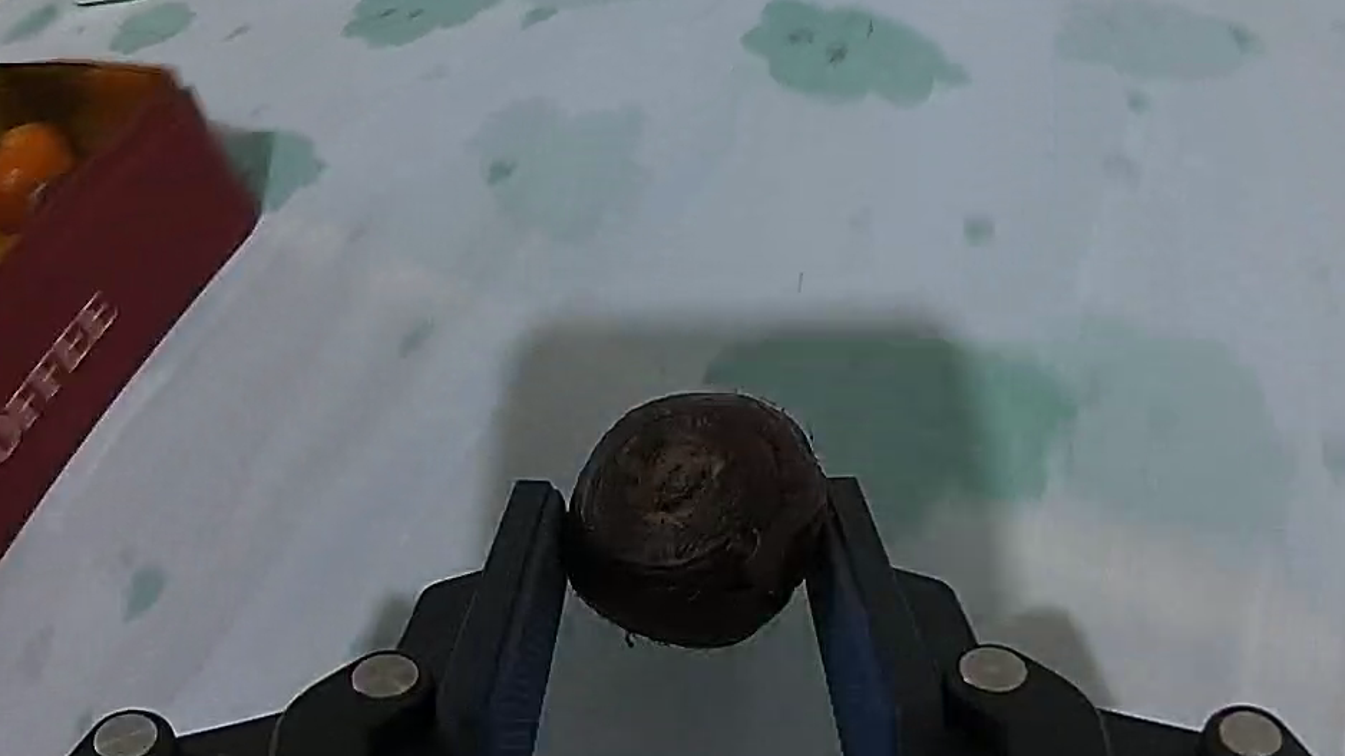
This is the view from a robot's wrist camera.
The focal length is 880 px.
Query: Give your best guess for how wide the dark brown wrinkled fruit @ x=700, y=499 is. Give it in centimeters. Return JSON.
Result: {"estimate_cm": 3.2}
Query: Find the distance between the dark brown wrinkled fruit @ x=700, y=499 and the camera. Give it in centimeters. Return JSON.
Result: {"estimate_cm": 10.7}
